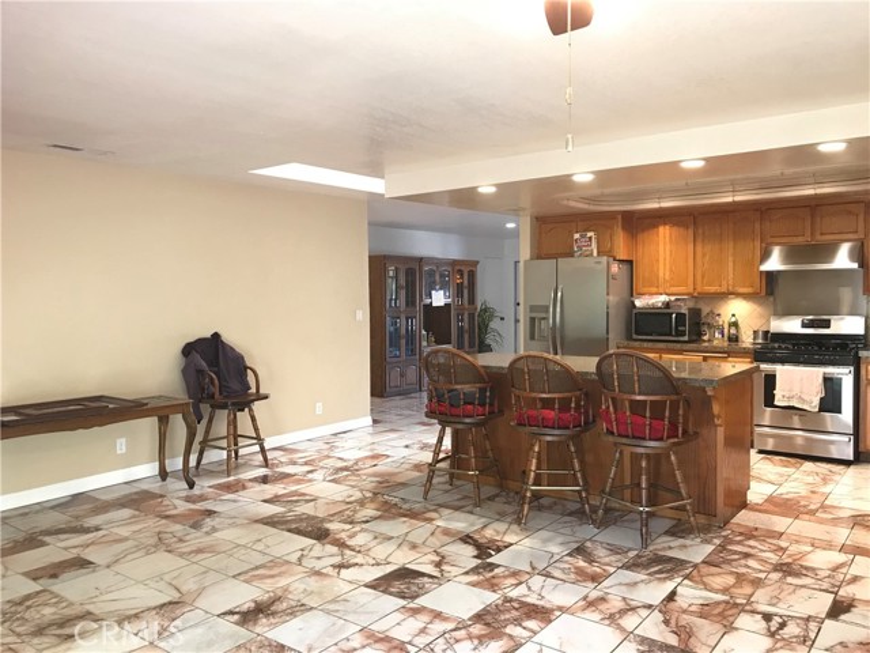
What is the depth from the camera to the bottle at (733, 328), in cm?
666.1
